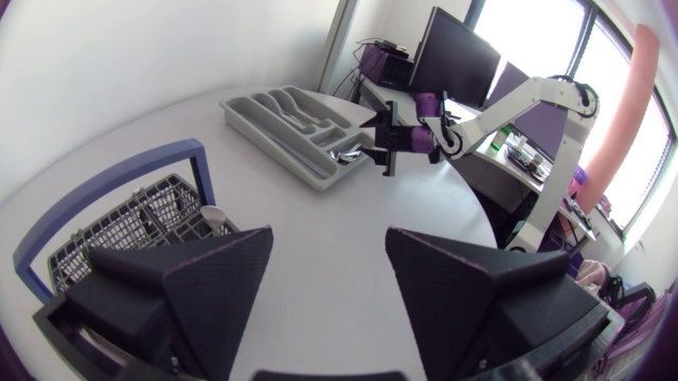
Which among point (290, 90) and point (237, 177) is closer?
point (237, 177)

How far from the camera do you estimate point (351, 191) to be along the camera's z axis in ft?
1.72

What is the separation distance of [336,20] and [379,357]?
97.7cm

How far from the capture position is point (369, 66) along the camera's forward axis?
1290 millimetres

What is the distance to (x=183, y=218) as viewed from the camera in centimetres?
21.9

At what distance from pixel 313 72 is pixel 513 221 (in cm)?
195.8

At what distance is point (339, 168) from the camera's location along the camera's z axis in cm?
51.4

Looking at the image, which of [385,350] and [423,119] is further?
[423,119]

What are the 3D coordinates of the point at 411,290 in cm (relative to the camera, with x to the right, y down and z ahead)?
(3.1, 4.4, 7.8)

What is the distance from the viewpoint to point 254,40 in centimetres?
76.4

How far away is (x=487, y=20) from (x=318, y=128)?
7.027 ft

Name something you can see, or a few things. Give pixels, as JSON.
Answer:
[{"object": "basket", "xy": [117, 229]}]

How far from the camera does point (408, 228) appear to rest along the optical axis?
0.48 m

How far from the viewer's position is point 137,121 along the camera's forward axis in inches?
19.08

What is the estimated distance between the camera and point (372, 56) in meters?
1.26

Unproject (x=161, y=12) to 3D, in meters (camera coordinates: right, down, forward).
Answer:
(-0.427, -0.410, 0.394)

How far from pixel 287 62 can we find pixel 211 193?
94.6 cm

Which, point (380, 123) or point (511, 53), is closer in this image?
point (380, 123)
